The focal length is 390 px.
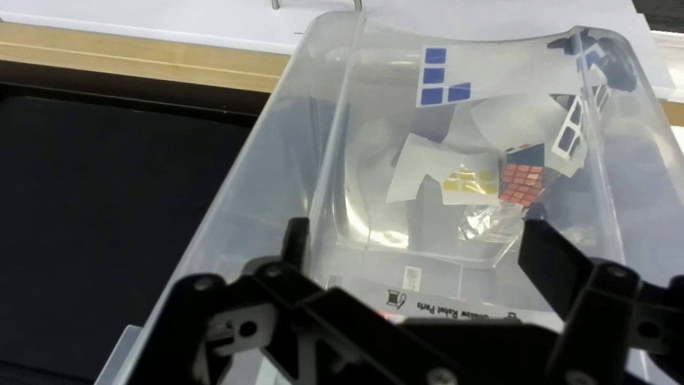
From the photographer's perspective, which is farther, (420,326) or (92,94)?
(92,94)

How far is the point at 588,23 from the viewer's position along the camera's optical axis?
463mm

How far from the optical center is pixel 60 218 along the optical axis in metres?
0.365

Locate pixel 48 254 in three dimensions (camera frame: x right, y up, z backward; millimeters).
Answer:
(-259, -53, -345)

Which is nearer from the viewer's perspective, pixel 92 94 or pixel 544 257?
pixel 544 257

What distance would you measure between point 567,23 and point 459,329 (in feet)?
1.624

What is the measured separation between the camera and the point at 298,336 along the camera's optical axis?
0.096 m

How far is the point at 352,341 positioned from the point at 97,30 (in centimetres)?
53.0

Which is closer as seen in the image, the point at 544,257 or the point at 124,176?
the point at 544,257

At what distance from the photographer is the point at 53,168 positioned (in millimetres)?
397

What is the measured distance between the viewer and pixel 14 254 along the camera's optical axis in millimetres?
346

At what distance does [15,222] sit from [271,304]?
1.252 feet

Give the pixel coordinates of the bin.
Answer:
(272, 155)

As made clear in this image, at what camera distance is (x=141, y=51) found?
438 mm

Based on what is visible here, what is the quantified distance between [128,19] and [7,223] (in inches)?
10.27

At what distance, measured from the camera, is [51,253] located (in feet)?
1.134

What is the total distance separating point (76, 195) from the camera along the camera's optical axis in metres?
0.378

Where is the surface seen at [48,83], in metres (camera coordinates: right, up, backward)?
(-0.342, 0.128, -0.455)
